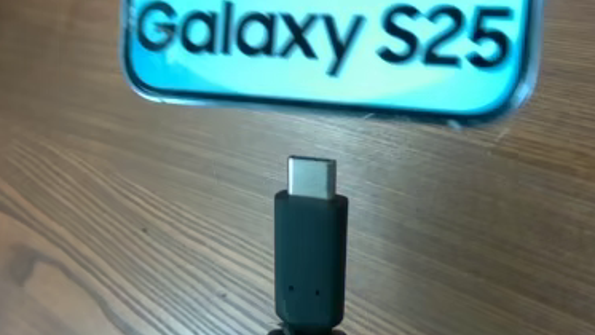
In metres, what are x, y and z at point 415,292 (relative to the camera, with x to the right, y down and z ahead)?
(0.076, 0.080, 0.330)

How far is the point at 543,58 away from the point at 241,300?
270mm

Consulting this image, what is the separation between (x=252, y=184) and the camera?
1.343 feet

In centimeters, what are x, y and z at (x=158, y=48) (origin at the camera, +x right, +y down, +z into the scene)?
(-2.5, -2.1, 9.2)

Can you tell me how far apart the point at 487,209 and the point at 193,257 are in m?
0.235

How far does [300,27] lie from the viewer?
3.28 inches

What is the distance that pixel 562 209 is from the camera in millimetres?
294

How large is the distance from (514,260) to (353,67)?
0.262 meters

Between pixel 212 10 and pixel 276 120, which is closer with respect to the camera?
pixel 212 10

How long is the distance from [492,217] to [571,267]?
0.168 ft

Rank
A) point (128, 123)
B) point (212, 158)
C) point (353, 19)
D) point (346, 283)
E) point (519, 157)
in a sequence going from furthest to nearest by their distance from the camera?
point (128, 123)
point (212, 158)
point (346, 283)
point (519, 157)
point (353, 19)

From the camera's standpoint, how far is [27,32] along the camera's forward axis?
24.14 inches

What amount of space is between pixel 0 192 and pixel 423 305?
1.604 ft

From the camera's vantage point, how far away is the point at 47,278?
517 millimetres

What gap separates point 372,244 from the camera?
0.350m

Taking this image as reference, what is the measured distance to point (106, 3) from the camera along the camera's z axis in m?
0.548

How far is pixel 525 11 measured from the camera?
7.2 centimetres

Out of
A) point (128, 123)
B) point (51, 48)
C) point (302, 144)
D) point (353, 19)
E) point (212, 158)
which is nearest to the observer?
point (353, 19)

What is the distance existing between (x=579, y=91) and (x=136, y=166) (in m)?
0.365

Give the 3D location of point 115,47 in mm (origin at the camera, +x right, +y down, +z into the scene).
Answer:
(-183, -122, 526)

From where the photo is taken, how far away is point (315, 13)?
8.2 centimetres

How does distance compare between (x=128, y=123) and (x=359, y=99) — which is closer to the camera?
(x=359, y=99)

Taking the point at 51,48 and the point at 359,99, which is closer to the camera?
the point at 359,99
